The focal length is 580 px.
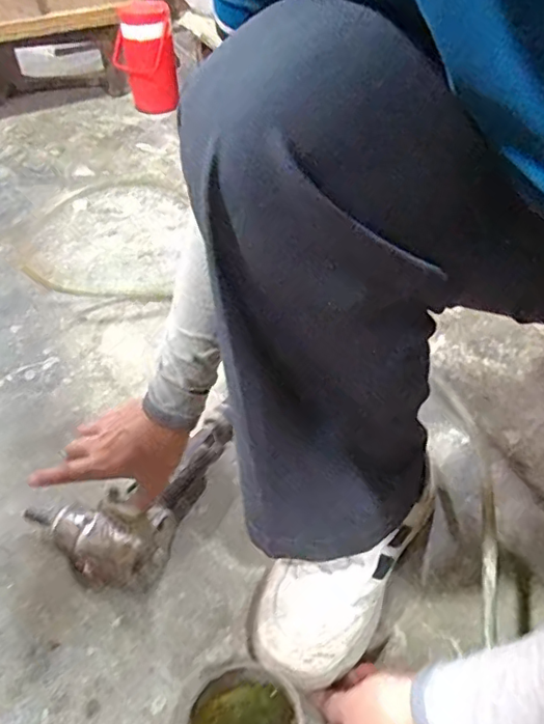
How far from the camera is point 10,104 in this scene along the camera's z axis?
132.7 centimetres

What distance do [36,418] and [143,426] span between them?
0.258m

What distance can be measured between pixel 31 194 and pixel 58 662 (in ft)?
2.672

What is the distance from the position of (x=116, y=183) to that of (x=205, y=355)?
0.729 m

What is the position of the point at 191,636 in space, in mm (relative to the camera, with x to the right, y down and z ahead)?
(-69, 231, 498)

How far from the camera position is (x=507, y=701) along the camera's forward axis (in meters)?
0.319

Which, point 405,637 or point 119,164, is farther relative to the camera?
point 119,164

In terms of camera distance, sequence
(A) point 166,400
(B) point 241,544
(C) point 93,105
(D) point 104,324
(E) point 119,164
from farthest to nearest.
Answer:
1. (C) point 93,105
2. (E) point 119,164
3. (D) point 104,324
4. (B) point 241,544
5. (A) point 166,400

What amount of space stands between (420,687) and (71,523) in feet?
1.029

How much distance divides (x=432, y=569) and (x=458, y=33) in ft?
1.497

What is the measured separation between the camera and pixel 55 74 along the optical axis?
1.472 m

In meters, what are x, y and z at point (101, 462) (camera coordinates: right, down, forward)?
(-0.141, 0.082, 0.473)

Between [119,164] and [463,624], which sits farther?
[119,164]

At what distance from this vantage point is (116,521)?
51.7 cm

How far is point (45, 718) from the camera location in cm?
45.6

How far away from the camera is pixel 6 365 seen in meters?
0.722

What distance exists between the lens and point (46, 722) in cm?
45.4

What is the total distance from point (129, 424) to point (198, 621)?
182 mm

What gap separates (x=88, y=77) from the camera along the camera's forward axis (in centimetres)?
150.2

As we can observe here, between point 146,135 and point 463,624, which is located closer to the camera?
point 463,624

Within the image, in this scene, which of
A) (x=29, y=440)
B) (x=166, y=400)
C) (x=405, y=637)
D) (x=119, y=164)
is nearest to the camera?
(x=166, y=400)

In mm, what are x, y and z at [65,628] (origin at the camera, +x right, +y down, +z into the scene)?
(-178, 229, 503)

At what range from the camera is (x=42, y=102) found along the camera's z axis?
1.417 m
